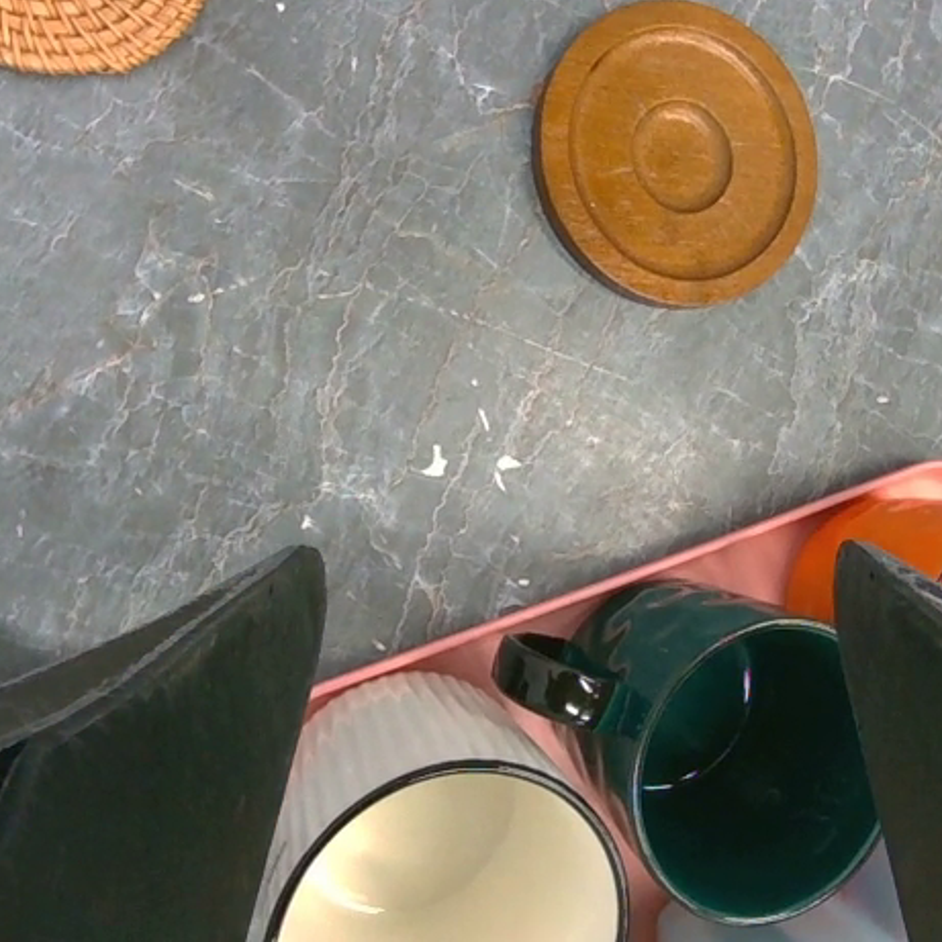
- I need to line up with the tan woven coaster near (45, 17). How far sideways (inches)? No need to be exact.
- Left by 6 in
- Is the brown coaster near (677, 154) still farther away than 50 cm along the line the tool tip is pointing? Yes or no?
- No
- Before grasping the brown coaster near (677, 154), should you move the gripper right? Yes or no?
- Yes
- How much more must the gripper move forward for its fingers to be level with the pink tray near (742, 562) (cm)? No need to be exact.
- 10 cm
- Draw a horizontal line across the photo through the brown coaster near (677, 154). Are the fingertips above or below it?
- Below
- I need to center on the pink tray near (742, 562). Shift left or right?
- Right
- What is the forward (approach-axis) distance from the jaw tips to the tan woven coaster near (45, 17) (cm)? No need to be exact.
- 18 cm
